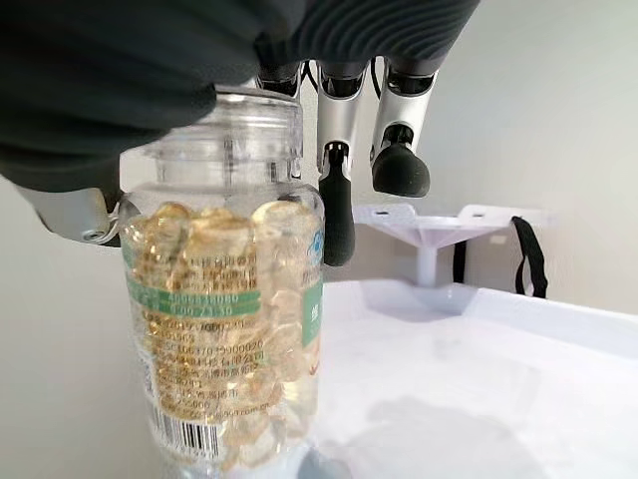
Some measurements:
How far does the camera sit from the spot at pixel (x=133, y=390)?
about 0.561 meters
